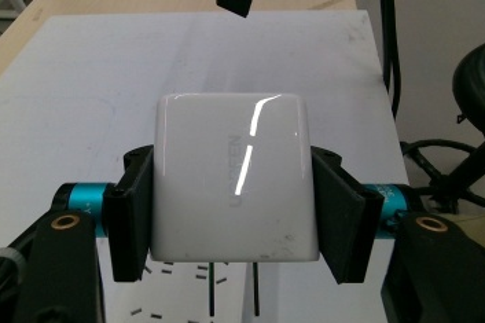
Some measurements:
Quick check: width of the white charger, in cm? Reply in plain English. The white charger has a width of 4.1 cm.
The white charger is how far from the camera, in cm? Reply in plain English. By my estimate, the white charger is 7.5 cm from the camera.
